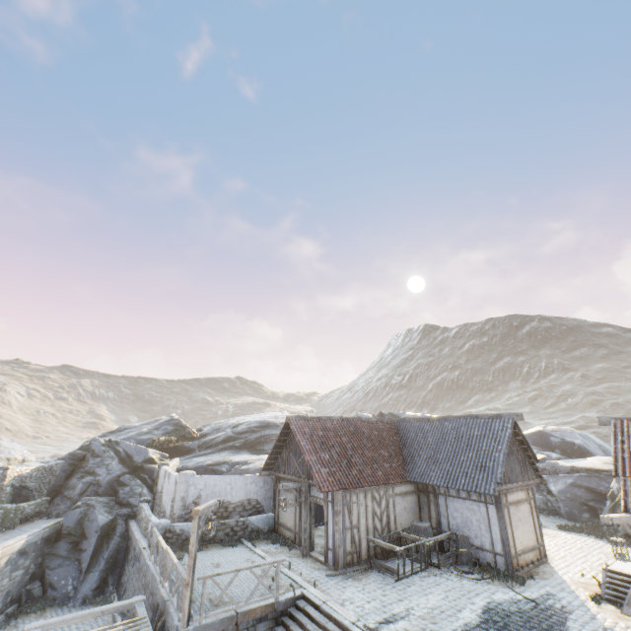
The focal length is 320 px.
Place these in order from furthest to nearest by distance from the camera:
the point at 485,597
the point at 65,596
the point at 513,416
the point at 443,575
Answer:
the point at 65,596 → the point at 513,416 → the point at 443,575 → the point at 485,597

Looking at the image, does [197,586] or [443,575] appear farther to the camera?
[443,575]

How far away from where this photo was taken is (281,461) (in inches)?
679

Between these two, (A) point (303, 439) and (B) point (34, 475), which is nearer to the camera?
(A) point (303, 439)

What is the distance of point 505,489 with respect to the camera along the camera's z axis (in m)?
13.4

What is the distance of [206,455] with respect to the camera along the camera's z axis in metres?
28.6

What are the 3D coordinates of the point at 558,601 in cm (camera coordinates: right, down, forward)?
(809, 953, 1050)

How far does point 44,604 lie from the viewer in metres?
16.1

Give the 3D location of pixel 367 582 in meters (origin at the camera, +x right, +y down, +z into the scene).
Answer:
(1.94, 9.99, 11.82)

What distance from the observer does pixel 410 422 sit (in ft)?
63.0

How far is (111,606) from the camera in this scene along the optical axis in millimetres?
10516

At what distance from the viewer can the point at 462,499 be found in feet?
46.9

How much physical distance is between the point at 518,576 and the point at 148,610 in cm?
1429

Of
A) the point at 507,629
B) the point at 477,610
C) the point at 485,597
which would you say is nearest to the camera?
the point at 507,629

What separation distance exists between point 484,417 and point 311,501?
9420mm

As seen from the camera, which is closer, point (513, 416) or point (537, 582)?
point (537, 582)

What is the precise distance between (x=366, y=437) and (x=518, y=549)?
771 cm

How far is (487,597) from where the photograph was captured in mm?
10734

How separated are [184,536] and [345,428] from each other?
31.0ft

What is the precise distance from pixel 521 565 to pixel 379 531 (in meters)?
5.60

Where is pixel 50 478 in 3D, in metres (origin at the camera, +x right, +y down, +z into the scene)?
(-19.48, 12.01, 23.22)

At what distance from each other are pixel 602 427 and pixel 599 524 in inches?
1549
